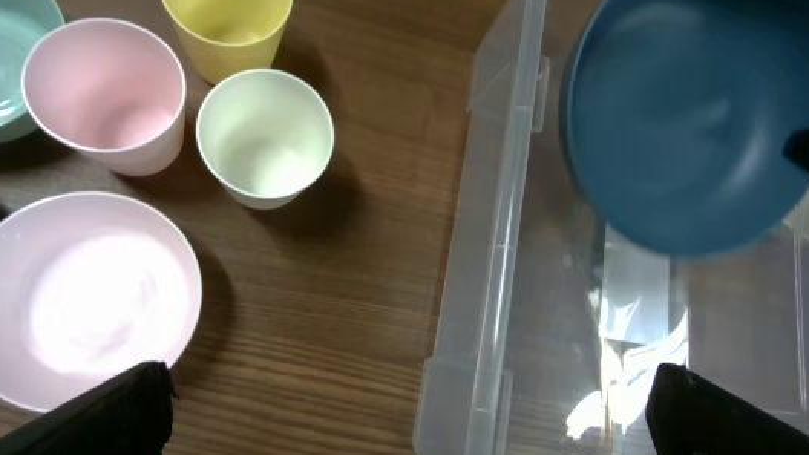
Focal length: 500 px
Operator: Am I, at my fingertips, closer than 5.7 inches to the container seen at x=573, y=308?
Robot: no
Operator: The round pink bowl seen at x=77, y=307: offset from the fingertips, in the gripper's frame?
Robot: left 8.2 inches; down 4.5 inches; forward 6.9 inches
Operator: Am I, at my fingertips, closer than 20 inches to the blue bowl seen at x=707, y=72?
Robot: yes
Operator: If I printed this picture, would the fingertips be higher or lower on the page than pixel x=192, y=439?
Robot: higher
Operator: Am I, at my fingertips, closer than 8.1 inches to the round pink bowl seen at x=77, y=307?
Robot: no
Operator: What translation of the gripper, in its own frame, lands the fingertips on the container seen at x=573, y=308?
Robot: right 5.2 inches; down 7.1 inches; forward 10.3 inches
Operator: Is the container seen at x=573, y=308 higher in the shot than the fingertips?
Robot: yes
